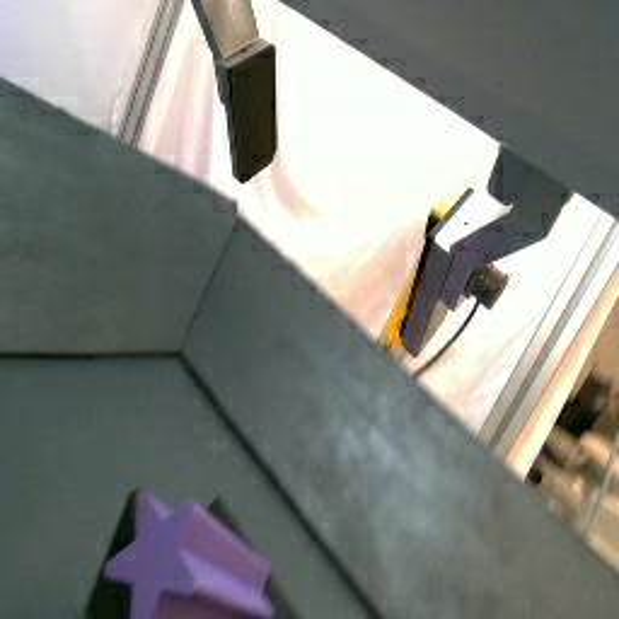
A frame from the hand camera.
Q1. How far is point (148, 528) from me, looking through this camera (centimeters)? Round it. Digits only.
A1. 17

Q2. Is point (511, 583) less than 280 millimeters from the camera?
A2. no

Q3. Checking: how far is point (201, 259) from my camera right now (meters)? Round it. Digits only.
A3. 0.57

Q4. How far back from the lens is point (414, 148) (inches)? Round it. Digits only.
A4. 24

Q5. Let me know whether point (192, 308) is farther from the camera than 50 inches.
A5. no

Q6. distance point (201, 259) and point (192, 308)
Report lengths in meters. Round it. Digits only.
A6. 0.06

